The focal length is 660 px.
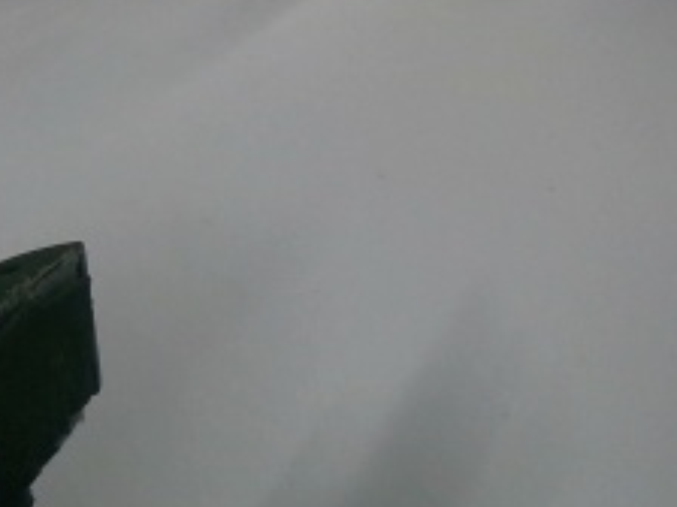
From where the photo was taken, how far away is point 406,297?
0.191 metres

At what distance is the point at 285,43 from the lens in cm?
25.6

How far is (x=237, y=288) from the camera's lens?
0.185m

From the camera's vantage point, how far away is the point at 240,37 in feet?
0.837

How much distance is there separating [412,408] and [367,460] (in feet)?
0.060

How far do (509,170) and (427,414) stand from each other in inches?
3.93

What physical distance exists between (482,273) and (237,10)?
15.1 cm

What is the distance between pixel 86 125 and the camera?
21.6cm

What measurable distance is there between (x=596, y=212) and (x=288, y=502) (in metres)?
0.140

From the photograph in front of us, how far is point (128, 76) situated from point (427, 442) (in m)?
0.162

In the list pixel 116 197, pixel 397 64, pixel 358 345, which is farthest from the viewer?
pixel 397 64

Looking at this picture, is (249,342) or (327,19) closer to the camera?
(249,342)

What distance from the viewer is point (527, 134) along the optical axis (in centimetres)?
24.2

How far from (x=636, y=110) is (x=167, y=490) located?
0.223 meters

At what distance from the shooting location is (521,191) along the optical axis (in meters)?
0.223

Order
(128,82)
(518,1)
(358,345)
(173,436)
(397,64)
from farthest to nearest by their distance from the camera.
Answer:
(518,1), (397,64), (128,82), (358,345), (173,436)

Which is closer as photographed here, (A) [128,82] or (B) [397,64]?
(A) [128,82]

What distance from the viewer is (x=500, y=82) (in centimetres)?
25.9

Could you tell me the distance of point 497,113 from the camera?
24.7 cm

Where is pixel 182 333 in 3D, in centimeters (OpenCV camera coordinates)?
(-4.1, 2.1, 17.5)

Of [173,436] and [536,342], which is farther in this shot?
[536,342]

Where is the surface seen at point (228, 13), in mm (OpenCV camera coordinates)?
(-45, -98, 263)

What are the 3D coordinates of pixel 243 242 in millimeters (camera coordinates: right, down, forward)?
(-28, -3, 195)
